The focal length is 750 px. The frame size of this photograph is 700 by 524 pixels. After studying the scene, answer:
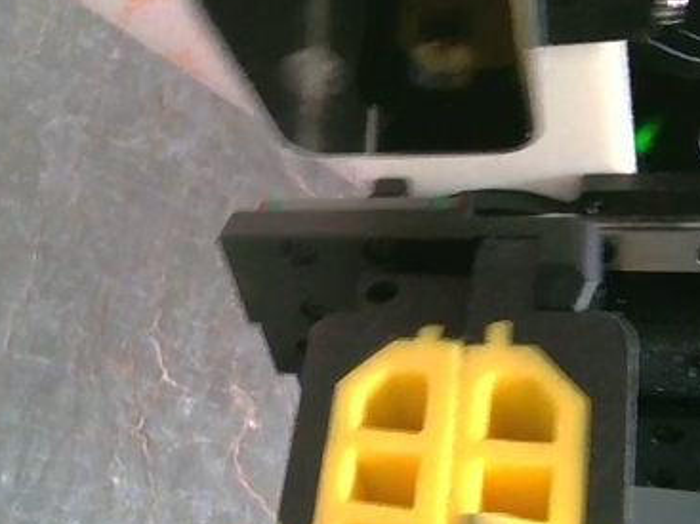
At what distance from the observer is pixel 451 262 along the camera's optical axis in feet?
0.435

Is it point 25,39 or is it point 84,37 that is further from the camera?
point 84,37

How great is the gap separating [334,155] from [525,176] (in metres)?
0.043

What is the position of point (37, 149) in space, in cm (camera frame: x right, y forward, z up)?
(-23.1, 55.9, 8.3)

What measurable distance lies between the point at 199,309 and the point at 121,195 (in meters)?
0.112

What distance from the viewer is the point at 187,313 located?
53.7 cm

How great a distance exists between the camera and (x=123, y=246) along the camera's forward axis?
1.785ft

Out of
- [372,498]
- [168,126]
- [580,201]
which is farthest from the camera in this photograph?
[168,126]

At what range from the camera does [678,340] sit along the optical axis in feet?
0.448

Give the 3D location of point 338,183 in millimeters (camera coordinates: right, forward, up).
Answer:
(-11, 756, 78)

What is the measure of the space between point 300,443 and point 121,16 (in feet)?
2.408

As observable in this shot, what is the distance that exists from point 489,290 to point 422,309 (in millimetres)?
12

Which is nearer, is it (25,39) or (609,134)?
(609,134)

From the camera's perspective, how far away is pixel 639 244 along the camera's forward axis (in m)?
0.133

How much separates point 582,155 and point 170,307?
1.424 ft

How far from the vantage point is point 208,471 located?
464mm

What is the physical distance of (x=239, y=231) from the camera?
14.2 cm

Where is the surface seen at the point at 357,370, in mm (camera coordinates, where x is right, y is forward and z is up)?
(1, 118, -17)

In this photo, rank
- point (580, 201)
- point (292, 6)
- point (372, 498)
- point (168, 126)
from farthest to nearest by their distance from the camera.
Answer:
point (168, 126), point (580, 201), point (372, 498), point (292, 6)

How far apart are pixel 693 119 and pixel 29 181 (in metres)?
0.456

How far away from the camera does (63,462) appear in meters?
0.417

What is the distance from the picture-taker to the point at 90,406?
0.449 metres

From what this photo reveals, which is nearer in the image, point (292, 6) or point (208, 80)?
point (292, 6)
